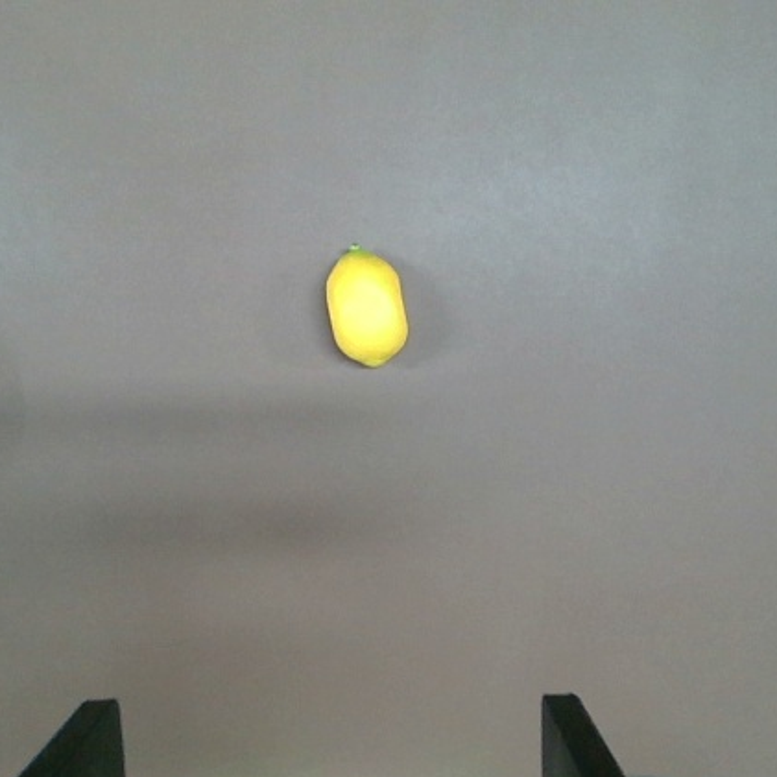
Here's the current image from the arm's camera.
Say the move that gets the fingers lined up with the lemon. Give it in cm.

0.4 cm right, then 11.7 cm up

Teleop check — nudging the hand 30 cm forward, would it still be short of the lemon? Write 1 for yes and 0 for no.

1

